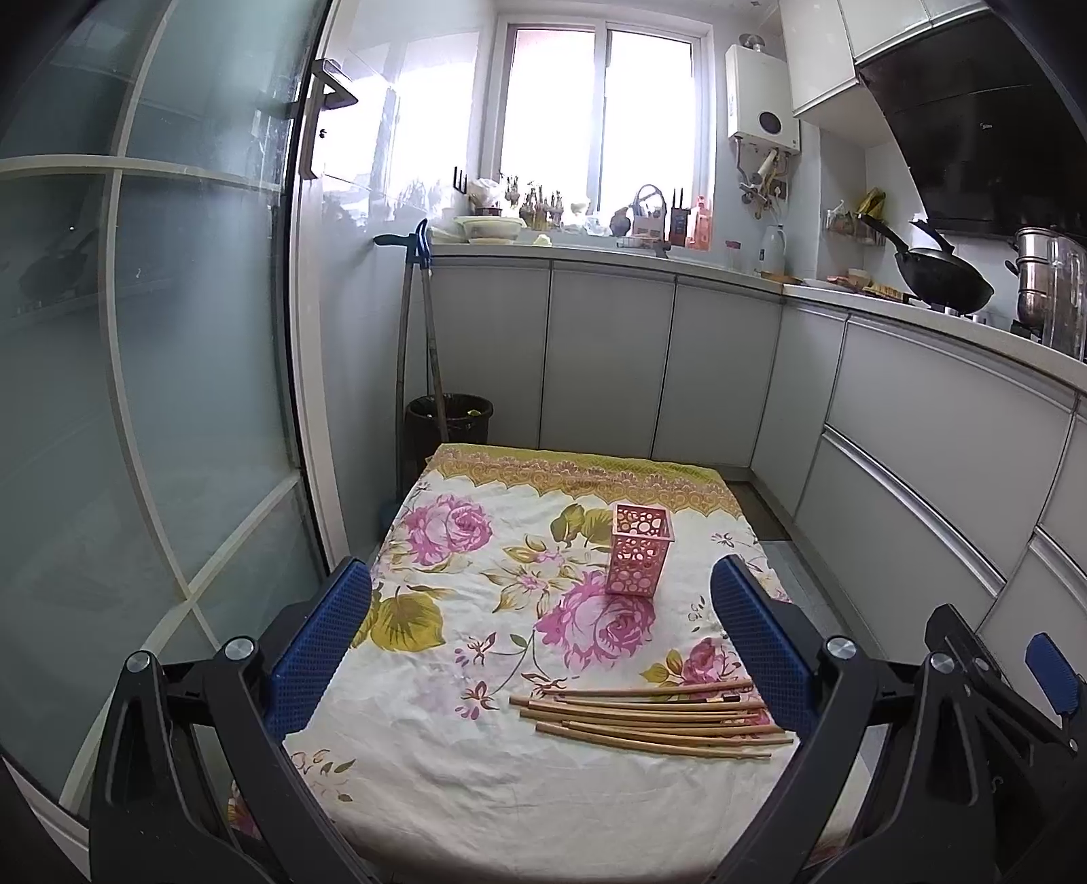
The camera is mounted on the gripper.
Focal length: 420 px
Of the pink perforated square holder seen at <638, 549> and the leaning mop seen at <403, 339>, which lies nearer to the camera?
the pink perforated square holder

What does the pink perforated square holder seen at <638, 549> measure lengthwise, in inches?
4.9 in

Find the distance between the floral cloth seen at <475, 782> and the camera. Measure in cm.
27.1 cm

